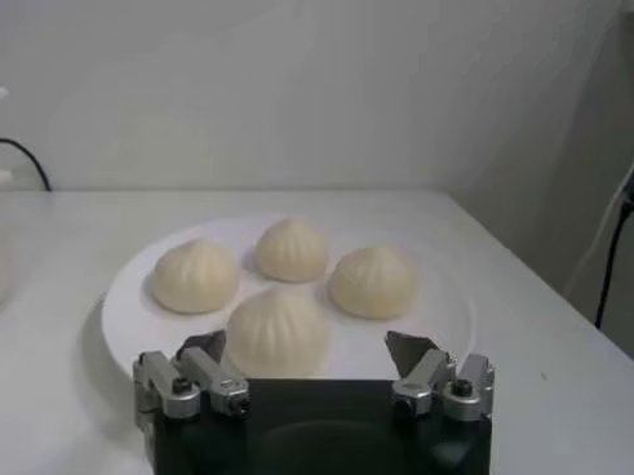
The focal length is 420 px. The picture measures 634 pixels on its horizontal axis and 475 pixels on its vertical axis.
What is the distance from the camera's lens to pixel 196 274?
13.92 inches

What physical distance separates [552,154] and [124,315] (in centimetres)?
63.4

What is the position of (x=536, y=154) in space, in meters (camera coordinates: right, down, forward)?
(0.328, -0.125, 0.658)

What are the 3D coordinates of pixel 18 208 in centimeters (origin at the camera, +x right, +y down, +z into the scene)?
(-42.1, -4.1, 56.4)

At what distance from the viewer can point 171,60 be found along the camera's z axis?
556 mm

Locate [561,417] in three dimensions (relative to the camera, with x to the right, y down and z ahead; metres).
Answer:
(0.174, 0.129, 0.314)

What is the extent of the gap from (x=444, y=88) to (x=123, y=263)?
0.481m

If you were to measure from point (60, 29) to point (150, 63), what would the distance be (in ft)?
0.407

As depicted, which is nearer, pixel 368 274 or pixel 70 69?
pixel 368 274

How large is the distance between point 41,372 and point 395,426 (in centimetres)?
28.9

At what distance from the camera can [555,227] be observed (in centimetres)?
71.5

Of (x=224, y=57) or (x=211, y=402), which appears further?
(x=224, y=57)

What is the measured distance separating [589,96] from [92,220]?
0.712 metres

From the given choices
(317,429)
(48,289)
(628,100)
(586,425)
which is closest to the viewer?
(317,429)

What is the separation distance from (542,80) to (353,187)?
0.301 metres

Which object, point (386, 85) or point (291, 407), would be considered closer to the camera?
point (291, 407)

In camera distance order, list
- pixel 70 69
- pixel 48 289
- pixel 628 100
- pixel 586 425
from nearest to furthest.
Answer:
pixel 586 425
pixel 48 289
pixel 70 69
pixel 628 100

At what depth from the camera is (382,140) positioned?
62.6 cm

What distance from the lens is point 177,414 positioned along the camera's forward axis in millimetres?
138

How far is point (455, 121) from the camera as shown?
625 millimetres

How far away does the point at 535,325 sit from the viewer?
0.406 metres

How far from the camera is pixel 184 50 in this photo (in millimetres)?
553

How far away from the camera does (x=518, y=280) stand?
0.479m
